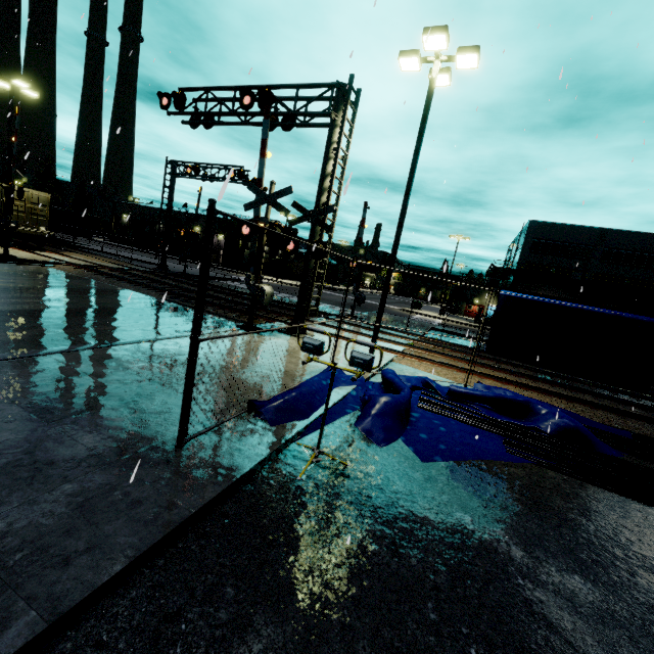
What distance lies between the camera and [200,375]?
6.73 meters

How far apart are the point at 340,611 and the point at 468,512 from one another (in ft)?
7.82

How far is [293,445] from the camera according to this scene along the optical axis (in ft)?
16.8

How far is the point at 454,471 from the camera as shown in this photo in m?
5.28

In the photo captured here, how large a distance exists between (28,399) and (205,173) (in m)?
26.1

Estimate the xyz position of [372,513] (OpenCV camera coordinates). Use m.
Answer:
(0.55, 2.25, 3.95)

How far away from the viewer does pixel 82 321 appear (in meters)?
9.72

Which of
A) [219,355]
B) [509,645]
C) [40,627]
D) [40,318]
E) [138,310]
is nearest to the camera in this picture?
[40,627]

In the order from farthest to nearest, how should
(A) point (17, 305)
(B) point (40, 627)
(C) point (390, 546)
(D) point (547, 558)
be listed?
(A) point (17, 305), (D) point (547, 558), (C) point (390, 546), (B) point (40, 627)

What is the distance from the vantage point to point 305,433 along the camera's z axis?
17.9 ft

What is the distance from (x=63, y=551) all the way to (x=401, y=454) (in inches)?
174

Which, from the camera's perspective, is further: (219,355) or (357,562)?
(219,355)

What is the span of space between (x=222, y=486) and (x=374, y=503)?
1887mm

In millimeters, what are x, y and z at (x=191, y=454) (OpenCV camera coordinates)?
(-1714, 1611, 4141)

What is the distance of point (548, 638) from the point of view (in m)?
2.85

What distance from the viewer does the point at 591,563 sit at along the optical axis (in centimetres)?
385

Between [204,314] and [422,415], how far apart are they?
35.1 feet

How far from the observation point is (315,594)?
282cm

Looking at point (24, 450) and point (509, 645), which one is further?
point (24, 450)

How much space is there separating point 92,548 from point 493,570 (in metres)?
3.84

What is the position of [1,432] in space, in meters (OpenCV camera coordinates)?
(-3.81, 1.24, 3.83)

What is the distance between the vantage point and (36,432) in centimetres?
396

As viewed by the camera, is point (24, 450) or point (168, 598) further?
point (24, 450)
